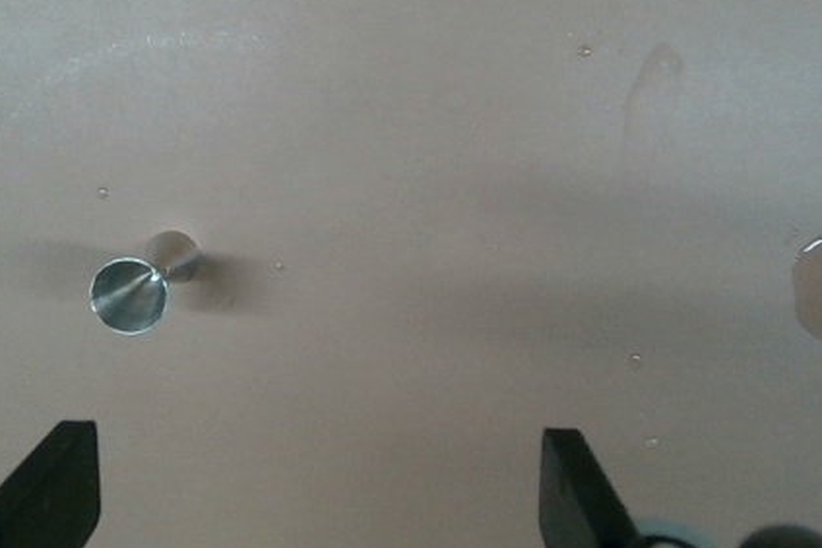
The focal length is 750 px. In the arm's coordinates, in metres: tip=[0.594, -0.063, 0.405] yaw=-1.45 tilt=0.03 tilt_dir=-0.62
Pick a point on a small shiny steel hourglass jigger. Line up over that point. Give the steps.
Small shiny steel hourglass jigger: at (130, 287)
Spot straight below the gripper: (341, 228)
Offset right in the image ≈ -0.131 m
Offset up in the image ≈ -0.020 m
Image right, in the arm's axes = (cos(yaw), sin(yaw)) = (cos(-1.45), sin(-1.45)) = (0.121, -0.993)
Image up, in the arm's axes = (-sin(yaw), cos(yaw)) = (0.993, 0.121)
Move = offset right * image right + offset up * image up = -0.131 * (0.121, -0.993) + (-0.020) * (0.993, 0.121) = (-0.036, 0.128) m
Target = tip + move = (0.594, -0.063) + (-0.036, 0.128) = (0.558, 0.065) m
Distance to move = sqrt((-0.036)^2 + 0.128^2) = 0.133 m
Lined up to begin with (within 0.02 m)? 0.133 >= 0.02, so no
